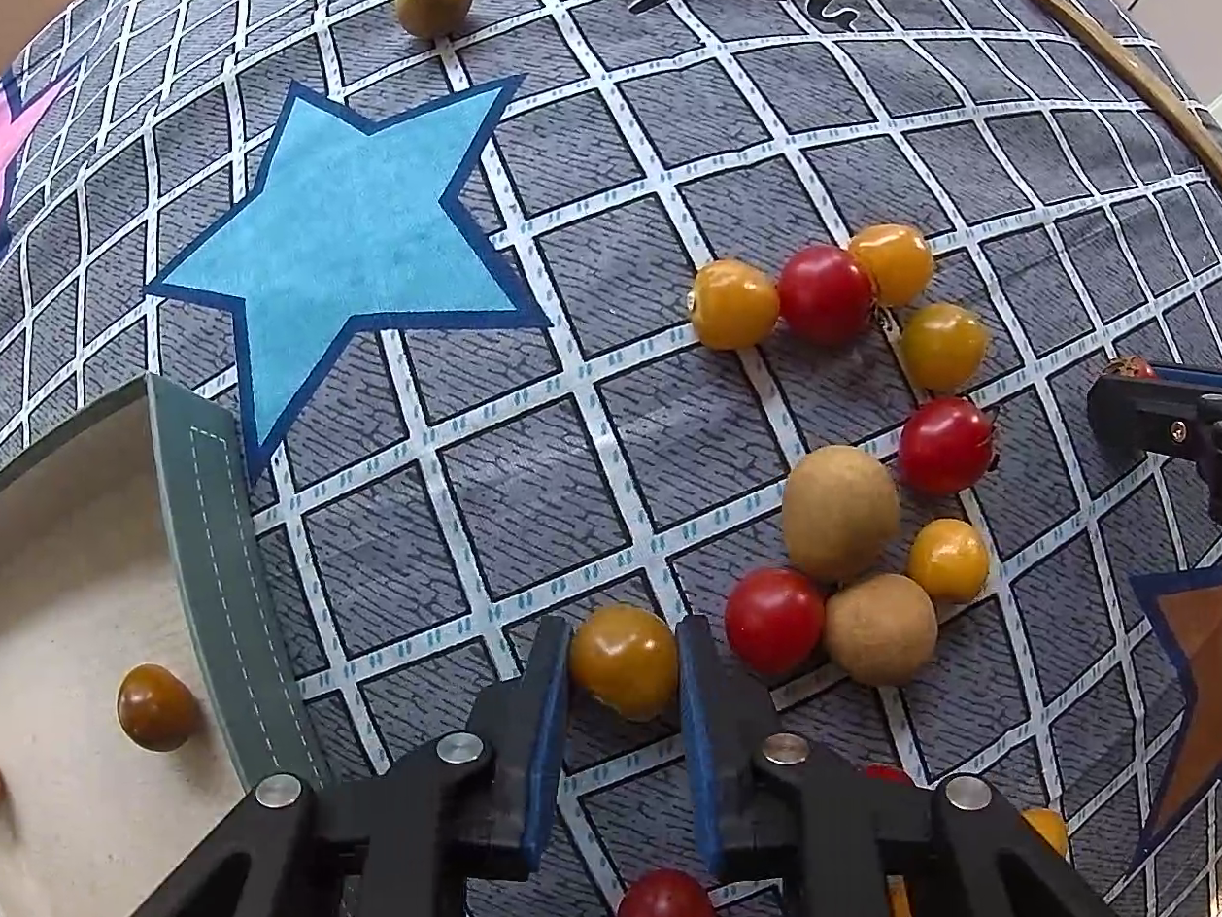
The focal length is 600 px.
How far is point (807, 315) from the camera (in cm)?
12.2
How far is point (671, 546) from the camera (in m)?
0.129
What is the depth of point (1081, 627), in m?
0.125
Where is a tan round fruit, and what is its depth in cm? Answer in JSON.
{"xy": [842, 502], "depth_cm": 10.9}
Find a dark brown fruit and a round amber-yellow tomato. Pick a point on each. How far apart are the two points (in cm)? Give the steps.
Dark brown fruit: pixel (157, 708), depth ≈ 10.4 cm
Round amber-yellow tomato: pixel (734, 305), depth ≈ 12.1 cm
Difference in the image plane ≈ 16.4 cm
Depth difference = 12.1 - 10.4 = 1.7 cm
Total distance = √(difference in the image plane² + depth difference²) = √(16.4² + 1.7²) = 16.5 cm
